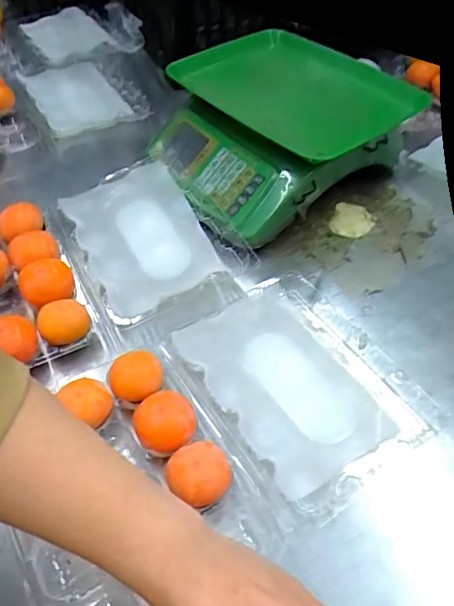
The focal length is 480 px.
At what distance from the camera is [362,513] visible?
15.29 inches

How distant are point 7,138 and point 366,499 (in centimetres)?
68.7

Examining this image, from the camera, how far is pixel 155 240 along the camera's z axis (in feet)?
1.88

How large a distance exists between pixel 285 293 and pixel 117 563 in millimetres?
350

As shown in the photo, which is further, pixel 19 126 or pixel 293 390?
pixel 19 126

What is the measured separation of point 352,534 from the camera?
38.1 cm

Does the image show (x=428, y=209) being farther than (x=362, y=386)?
Yes

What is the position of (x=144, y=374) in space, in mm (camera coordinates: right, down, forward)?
(-74, 64, 434)

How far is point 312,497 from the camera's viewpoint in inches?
15.62

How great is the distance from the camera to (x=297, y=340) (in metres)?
0.50

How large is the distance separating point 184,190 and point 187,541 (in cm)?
45.1

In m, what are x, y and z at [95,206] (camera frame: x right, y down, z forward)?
(-0.167, -0.121, 0.610)

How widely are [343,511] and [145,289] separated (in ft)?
0.99

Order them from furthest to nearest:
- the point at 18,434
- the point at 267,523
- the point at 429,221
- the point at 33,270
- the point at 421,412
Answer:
the point at 429,221
the point at 33,270
the point at 421,412
the point at 267,523
the point at 18,434

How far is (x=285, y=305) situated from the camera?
52.5cm

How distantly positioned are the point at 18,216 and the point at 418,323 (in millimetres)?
458

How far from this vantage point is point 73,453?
0.771 feet

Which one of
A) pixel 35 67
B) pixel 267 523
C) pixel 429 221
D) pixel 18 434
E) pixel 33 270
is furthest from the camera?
pixel 35 67

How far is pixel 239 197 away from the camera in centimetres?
57.4

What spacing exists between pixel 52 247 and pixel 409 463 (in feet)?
1.35

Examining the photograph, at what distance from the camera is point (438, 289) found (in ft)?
1.80

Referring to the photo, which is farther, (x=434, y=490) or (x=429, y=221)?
(x=429, y=221)

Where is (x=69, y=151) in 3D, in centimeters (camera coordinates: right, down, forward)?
(-25.5, -24.6, 78.0)
